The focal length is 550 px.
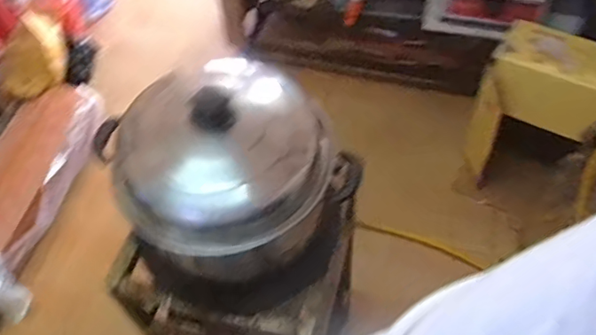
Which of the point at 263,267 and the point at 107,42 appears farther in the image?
the point at 107,42

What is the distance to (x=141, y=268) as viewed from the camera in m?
0.836

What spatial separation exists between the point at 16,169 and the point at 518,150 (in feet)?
4.888

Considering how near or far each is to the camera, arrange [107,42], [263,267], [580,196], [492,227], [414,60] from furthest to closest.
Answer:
[107,42]
[414,60]
[492,227]
[580,196]
[263,267]

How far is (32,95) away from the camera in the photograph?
180.2 centimetres

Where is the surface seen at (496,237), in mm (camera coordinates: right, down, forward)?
(610, 214, 1699)

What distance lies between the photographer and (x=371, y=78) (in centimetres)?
201.7

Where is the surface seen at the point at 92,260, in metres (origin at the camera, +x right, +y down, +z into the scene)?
(-0.640, 0.289, 1.722)

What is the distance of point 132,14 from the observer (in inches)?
84.74

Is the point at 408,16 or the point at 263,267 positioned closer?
the point at 263,267

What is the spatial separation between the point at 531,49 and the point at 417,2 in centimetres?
54.4

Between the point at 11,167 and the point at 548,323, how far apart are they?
1671mm

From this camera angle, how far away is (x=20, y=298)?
60.19 inches

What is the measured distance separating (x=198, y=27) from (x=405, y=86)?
809 mm

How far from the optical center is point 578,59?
1.414 meters

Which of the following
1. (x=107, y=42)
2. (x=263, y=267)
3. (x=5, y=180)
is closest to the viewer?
(x=263, y=267)

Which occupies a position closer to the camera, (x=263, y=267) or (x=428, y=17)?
(x=263, y=267)

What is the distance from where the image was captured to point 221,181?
0.700 m

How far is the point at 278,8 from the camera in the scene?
74.05 inches

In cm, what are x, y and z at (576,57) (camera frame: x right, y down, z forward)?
(73.0, -29.0, 144.9)

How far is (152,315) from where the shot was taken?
93.2cm

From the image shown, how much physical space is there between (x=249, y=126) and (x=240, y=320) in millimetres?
285

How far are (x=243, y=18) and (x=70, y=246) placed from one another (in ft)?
3.060
